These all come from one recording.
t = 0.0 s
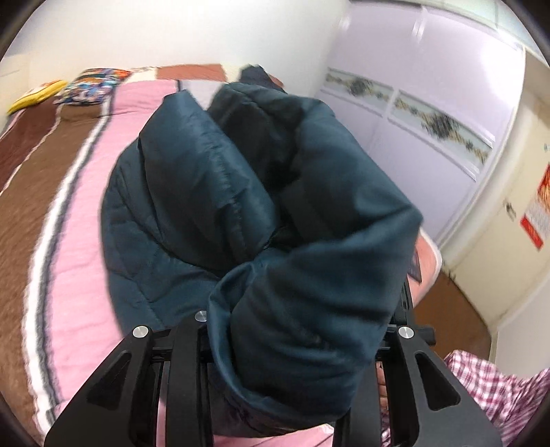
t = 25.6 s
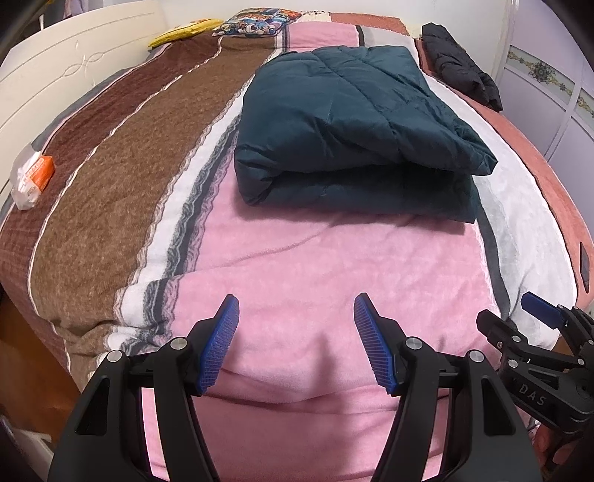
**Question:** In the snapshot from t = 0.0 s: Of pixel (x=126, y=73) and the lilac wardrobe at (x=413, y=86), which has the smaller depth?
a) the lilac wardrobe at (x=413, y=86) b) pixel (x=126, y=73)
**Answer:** b

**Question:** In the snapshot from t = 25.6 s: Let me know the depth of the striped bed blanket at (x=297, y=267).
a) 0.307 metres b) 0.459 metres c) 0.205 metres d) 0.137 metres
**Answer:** c

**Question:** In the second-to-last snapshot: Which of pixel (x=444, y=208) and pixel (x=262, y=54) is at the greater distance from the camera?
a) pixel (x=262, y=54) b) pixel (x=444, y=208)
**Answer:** a

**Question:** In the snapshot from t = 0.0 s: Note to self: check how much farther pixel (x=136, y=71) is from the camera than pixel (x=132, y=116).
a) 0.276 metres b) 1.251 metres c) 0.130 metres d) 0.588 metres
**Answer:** c

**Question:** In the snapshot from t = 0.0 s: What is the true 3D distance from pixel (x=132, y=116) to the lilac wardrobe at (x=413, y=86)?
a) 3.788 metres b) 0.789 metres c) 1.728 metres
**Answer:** c

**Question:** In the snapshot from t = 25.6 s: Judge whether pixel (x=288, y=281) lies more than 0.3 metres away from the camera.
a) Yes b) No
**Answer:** b

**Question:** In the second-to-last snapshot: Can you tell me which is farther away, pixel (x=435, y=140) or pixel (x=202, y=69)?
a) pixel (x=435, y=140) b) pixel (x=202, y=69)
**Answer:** b

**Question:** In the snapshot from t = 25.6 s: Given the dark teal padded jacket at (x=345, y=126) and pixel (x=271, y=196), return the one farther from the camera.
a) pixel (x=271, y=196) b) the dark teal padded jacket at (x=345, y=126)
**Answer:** a

